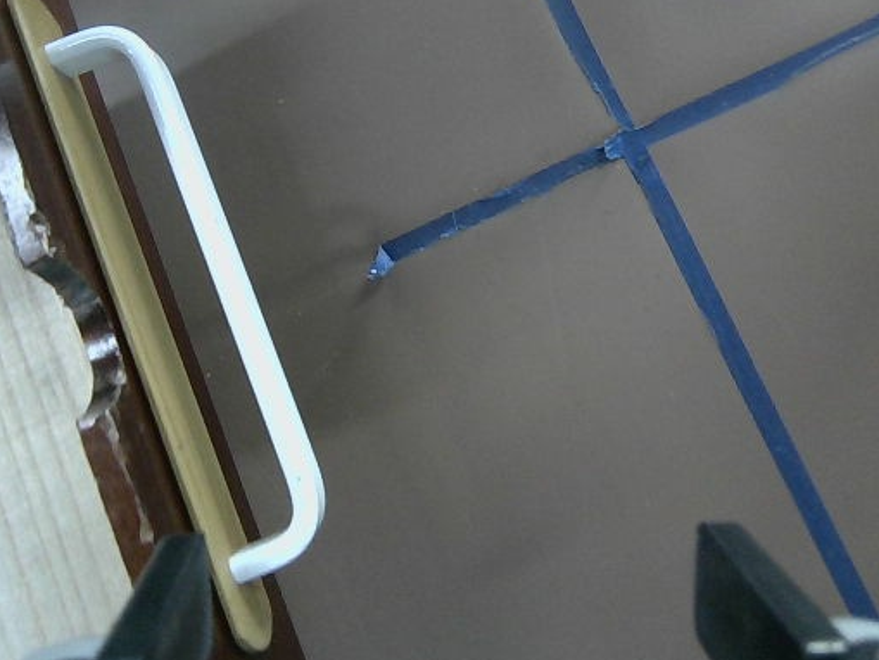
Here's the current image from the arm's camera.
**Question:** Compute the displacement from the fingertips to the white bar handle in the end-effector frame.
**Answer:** left: 0.105 m; up: 0.113 m; forward: 0.093 m

